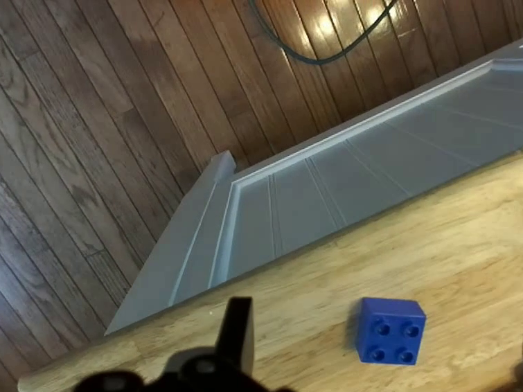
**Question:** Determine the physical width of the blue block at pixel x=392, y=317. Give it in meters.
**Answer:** 0.034

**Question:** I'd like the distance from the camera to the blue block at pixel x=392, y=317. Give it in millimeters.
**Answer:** 269

